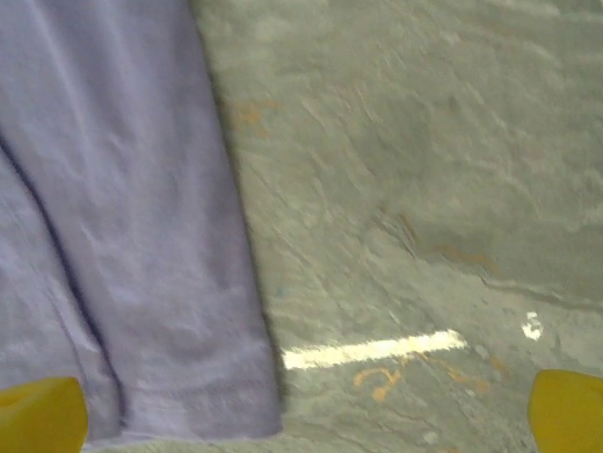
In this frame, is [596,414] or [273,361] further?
[273,361]

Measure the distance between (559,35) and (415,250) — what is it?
86mm

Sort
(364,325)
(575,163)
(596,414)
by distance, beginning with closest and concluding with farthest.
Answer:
(596,414)
(575,163)
(364,325)

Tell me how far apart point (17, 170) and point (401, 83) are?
6.33 inches

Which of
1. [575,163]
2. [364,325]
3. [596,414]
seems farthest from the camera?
[364,325]

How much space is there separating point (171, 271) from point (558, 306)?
0.485 ft

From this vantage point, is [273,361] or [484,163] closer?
[484,163]

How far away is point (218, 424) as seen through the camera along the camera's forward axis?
18.3 cm

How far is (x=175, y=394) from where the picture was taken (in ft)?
0.623

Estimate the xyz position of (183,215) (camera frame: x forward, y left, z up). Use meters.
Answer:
(0.180, 0.047, 0.004)

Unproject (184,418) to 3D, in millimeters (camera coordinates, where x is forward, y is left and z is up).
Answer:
(184, 48, -78)

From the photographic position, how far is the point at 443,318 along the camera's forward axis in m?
0.170

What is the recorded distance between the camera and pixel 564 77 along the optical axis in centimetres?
14.9

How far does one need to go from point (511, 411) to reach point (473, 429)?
16 millimetres

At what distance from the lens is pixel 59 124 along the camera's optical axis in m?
0.186

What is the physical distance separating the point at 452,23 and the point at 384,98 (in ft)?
0.109

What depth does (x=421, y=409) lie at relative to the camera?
17.7 centimetres

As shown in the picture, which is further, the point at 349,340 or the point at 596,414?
the point at 349,340

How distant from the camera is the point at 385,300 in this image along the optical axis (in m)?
0.172

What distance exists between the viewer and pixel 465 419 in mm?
174

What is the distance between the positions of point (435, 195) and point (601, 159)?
0.056 m

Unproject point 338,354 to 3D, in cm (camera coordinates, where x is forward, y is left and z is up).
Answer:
(17.9, -1.4, -5.1)

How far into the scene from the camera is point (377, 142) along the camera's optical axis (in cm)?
16.4
